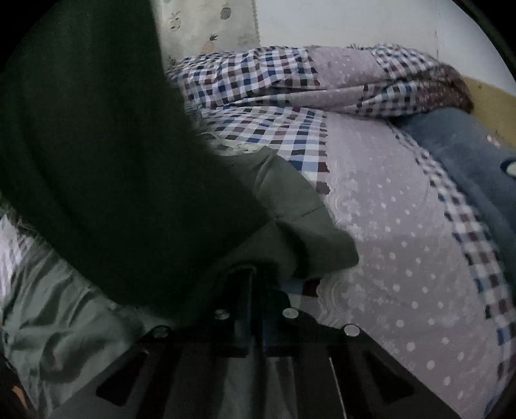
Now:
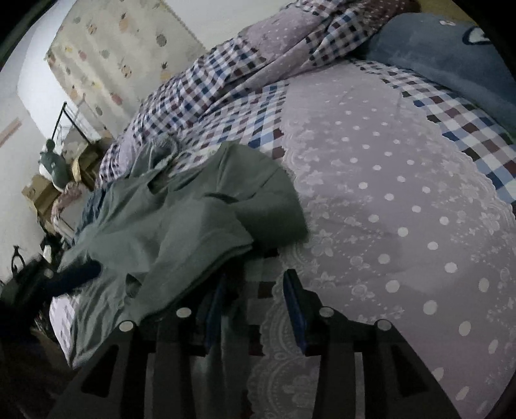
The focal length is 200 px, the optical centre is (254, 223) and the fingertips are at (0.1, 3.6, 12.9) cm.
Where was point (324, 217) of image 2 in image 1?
[359, 273]
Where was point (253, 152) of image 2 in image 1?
[298, 176]
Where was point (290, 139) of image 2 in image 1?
[336, 180]
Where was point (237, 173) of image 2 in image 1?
[278, 190]
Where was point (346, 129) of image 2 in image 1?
[385, 196]
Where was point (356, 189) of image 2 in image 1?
[386, 256]
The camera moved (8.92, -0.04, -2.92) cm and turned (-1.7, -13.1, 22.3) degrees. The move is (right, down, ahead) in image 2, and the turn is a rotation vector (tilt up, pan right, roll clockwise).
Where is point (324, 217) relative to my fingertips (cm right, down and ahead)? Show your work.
In image 1: (359, 273)
Lens distortion: too large to triangulate
Depth by eye: about 17.6 cm
Right of the camera: about 6.5 cm
Down from the camera: about -0.6 cm
Offset = (right, down, depth) - fingertips = (6.5, -0.6, 17.6) - (0.1, 3.6, 12.9) = (6.4, -4.2, 4.7) cm
Would the fingertips close on that exact spot? no
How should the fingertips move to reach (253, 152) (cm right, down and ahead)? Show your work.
In image 1: (298, 176)
Lens distortion: small
With the camera's turn undone = (298, 176) rotated by (1.7, 13.1, -22.3) degrees = (324, 143)
Disparity in x = 324 - 253 = 71 px
Pixels from centre = 324 - 254 = 70 px
Depth = (focal length * move right - pixels from centre * move ahead) / disparity = (200 * 8.92 - 70 * (-2.92)) / 71 = (1784 - (-204.4)) / 71 = 1988.4 / 71 = 28.0 cm
Right of the camera: about -0.1 cm
Down from the camera: about -10.3 cm
Offset = (right, down, depth) - fingertips = (-0.1, -10.3, 28.0) - (0.1, 3.6, 12.9) = (-0.2, -13.9, 15.1) cm
Would the fingertips close on that exact spot? no
